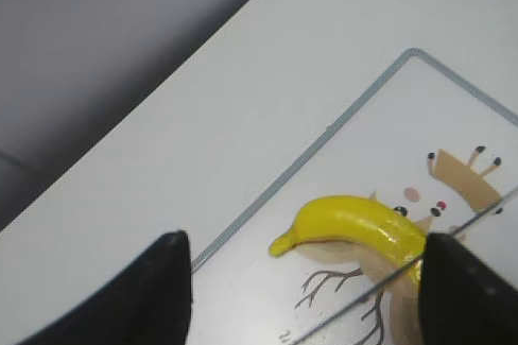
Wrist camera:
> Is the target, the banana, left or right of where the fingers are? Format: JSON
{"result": "right"}
